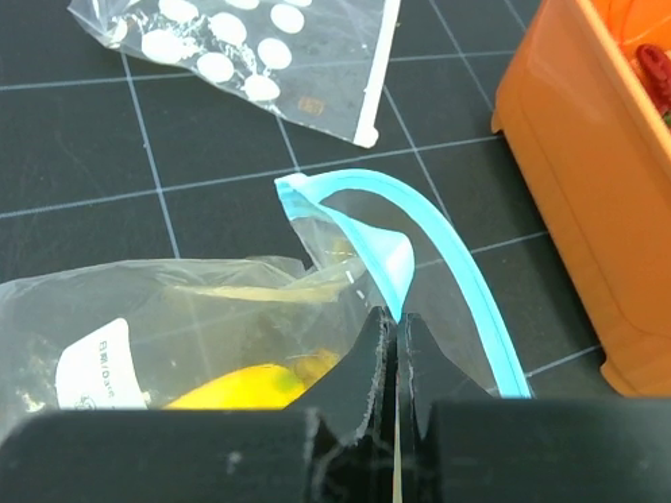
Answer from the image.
Which way is the white label from the fingertips, left or right, and how far? Tell me briefly. 175mm left or so.
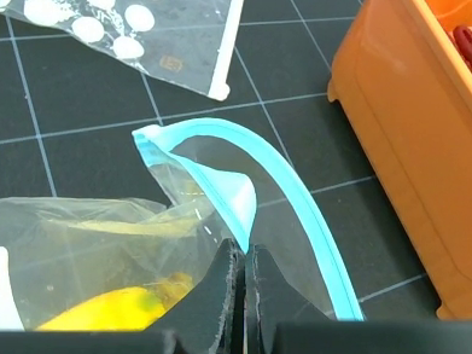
Which way is the blue zip strip at (151, 138) from the fingertips, left or right, and how far? Tell me briefly. 41mm left or so.
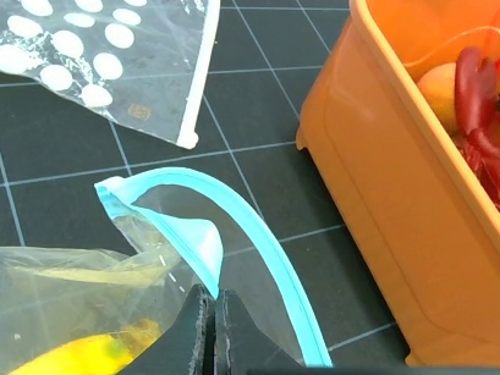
Which way is the blue zip strip at (117, 191) from the fingertips, left or right, and how far? Tell me briefly. 42mm left or so.
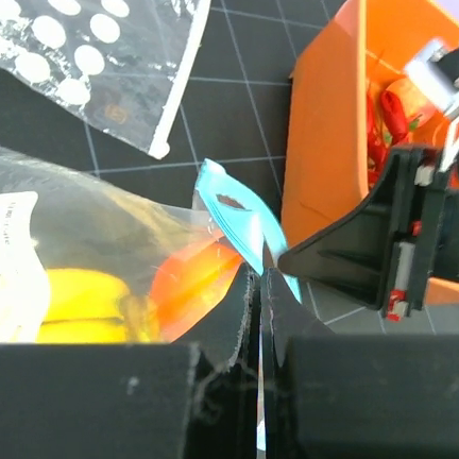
Which way is the white label at (17, 302) from the fingertips, left or right, and how far? Tell me briefly. 195mm left or so.
